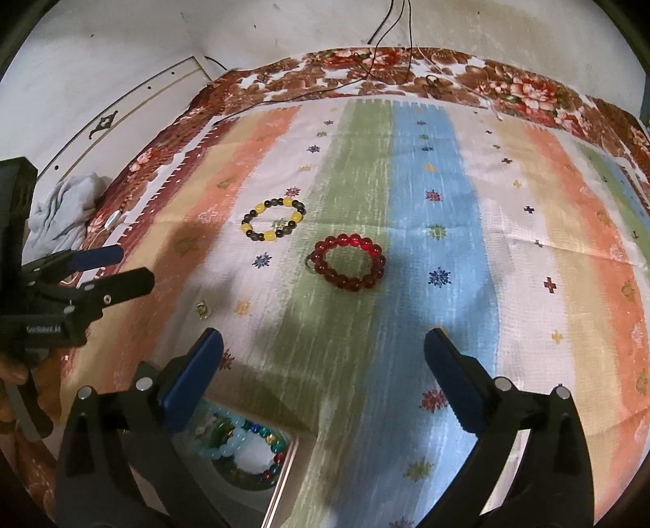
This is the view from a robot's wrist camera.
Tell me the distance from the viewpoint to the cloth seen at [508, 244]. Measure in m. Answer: around 0.228 m
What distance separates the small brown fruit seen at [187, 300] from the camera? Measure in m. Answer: not in this picture
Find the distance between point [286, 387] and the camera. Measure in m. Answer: around 0.194 m
